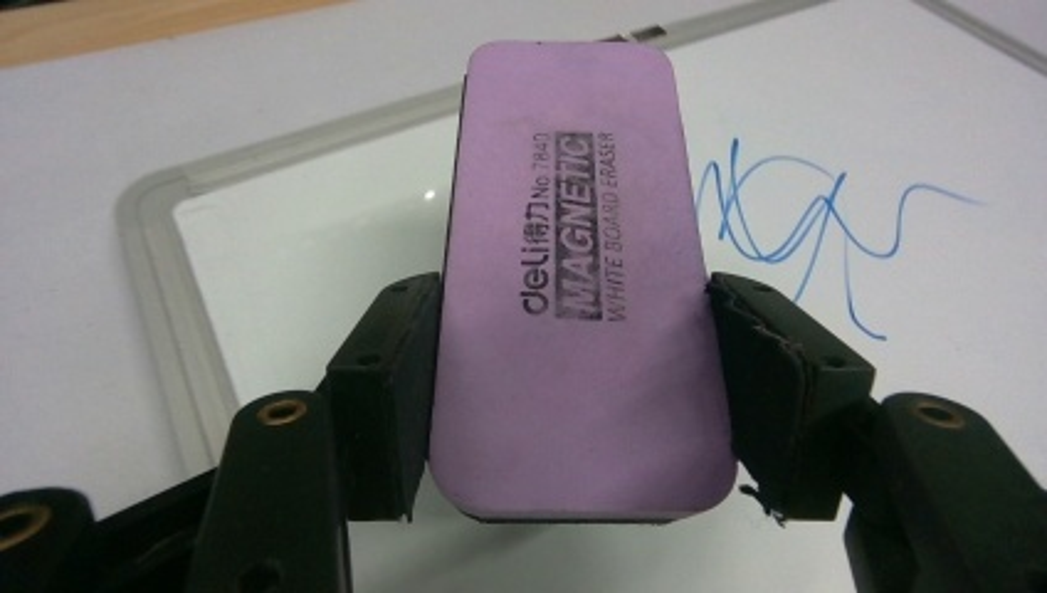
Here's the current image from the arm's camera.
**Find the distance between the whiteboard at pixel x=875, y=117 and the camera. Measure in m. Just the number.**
0.258

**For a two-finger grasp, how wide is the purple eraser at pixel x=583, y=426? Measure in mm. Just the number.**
46

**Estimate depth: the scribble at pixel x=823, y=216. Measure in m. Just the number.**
0.217

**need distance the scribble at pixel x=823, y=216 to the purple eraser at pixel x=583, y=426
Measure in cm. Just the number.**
18.1

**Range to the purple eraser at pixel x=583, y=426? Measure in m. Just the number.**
0.085

